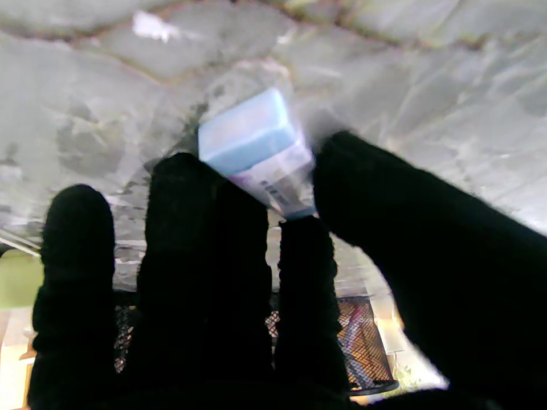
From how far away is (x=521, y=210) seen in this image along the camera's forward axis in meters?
0.172

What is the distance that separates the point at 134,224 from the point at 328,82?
0.281ft

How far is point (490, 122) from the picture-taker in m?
0.094

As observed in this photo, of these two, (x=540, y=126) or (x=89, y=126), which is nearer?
(x=89, y=126)

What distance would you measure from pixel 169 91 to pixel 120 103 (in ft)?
0.036

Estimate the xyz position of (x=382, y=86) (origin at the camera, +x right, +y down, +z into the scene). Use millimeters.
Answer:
(24, -26, 73)

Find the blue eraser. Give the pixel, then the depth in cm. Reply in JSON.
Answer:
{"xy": [254, 147], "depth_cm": 7.1}

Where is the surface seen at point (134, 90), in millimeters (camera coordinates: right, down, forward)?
(-28, -23, 59)

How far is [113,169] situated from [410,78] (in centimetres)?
7.6

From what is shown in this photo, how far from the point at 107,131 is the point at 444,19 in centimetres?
7.1

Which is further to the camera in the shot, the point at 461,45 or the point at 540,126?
the point at 540,126

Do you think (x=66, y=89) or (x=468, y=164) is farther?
(x=468, y=164)

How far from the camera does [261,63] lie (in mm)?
61

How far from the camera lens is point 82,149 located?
71 millimetres

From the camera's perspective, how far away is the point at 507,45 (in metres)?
0.069

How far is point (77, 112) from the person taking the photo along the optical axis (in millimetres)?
61

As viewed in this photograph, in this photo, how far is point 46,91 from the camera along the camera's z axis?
0.181 feet

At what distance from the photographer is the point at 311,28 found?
56 millimetres
